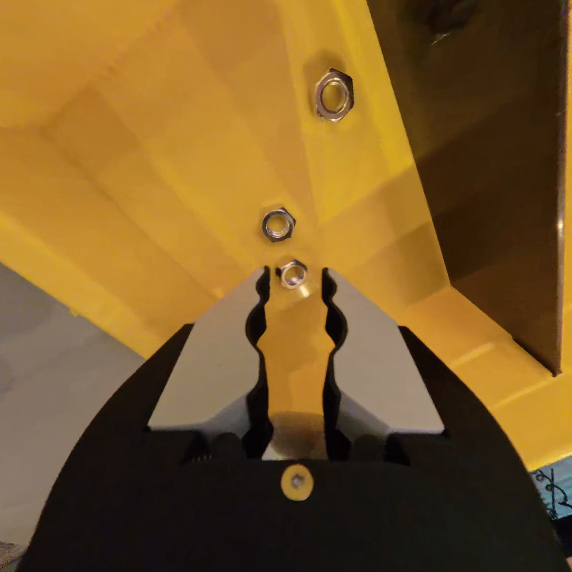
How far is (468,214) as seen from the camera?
0.115m

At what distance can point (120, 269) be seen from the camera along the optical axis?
0.112m

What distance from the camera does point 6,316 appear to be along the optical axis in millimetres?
153

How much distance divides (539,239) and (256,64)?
122 millimetres

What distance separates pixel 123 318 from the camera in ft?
0.346

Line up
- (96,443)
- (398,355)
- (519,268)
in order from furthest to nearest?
(519,268) > (398,355) > (96,443)

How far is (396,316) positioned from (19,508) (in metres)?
0.373

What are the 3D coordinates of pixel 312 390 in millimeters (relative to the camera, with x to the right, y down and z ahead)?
(19, 71, 174)

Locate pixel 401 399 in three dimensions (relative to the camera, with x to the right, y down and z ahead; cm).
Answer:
(3.0, 3.0, 6.7)

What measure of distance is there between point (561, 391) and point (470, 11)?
0.475ft

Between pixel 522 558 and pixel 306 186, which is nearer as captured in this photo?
pixel 522 558

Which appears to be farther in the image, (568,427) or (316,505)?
(568,427)

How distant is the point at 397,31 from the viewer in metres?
0.099

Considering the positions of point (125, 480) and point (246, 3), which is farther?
point (246, 3)

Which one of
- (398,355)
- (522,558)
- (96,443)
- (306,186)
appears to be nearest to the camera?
(522,558)

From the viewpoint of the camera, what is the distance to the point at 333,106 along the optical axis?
12.1 centimetres

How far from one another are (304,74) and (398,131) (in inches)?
1.97

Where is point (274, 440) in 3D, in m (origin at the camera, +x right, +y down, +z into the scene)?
(-0.006, 0.089, 0.149)

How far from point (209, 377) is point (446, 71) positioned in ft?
0.390

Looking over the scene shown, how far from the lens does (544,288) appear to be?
93 mm

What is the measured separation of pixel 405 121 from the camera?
125 millimetres

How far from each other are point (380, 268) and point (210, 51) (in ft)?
0.432

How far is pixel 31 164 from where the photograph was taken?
10.1 cm
